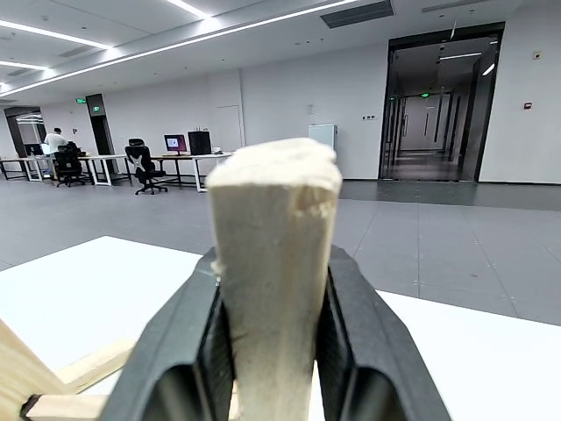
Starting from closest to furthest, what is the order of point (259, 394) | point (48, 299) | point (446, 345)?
point (259, 394) → point (446, 345) → point (48, 299)

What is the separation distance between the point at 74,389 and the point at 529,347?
525 millimetres

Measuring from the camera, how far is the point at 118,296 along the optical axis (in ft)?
1.557

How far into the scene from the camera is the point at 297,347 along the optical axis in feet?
0.227

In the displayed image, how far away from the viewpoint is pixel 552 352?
316 mm

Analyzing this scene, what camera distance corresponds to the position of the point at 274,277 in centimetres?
6.1

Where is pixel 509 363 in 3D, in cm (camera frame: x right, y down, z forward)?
(26.7, 15.8, 30.6)

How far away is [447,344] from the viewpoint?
339 millimetres

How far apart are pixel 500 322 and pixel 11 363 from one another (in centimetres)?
52.3

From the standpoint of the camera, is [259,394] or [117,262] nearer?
[259,394]

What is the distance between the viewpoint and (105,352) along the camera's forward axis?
324 mm

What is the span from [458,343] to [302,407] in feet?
1.160

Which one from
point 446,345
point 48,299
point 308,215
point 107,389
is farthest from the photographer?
point 48,299

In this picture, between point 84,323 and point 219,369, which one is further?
point 84,323

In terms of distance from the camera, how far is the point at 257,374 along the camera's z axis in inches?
2.93

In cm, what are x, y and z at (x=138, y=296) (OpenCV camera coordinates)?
(-25.0, 12.3, 47.6)

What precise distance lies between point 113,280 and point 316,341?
58.4 centimetres

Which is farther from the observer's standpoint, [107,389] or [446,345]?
[446,345]

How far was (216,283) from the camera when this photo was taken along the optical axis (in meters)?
0.067

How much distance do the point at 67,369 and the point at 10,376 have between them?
0.173 m

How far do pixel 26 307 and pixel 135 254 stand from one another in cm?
22.7

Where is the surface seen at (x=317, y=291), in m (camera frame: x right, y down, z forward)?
(0.009, 0.015, 0.063)

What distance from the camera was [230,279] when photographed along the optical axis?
6.2 cm
